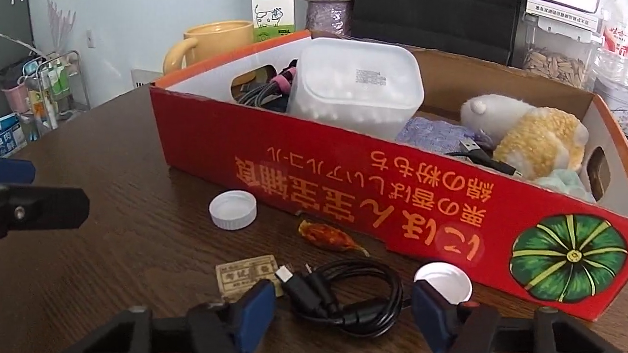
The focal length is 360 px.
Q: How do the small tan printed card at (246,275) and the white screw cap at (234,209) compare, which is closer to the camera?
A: The small tan printed card.
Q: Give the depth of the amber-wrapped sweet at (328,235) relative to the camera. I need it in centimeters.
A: About 19.4 centimeters.
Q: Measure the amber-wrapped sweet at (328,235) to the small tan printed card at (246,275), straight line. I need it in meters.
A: About 0.050 meters.
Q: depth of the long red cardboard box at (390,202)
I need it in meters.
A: About 0.178 meters.
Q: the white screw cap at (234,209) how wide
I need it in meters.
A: About 0.030 meters.
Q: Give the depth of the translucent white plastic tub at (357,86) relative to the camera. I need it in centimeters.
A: About 16.6 centimeters.
